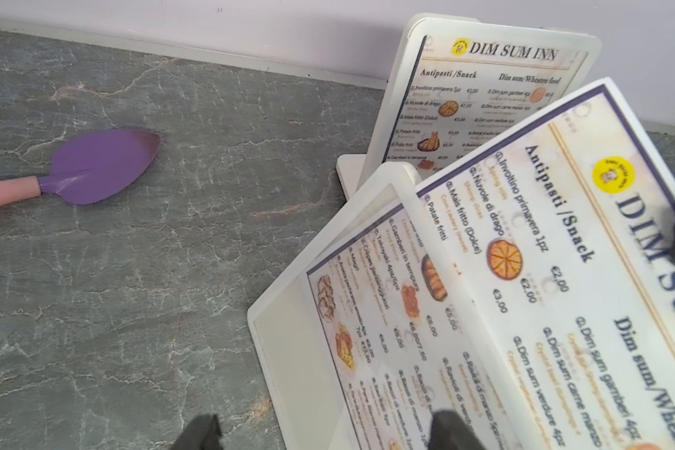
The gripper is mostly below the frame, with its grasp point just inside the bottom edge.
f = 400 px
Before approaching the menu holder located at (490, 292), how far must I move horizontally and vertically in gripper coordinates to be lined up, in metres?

0.079 to the right; 0.027 down

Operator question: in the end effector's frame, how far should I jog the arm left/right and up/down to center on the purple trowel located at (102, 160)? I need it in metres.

0.210 to the left; 0.051 down

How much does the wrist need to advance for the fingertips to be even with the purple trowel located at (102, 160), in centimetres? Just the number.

31.2

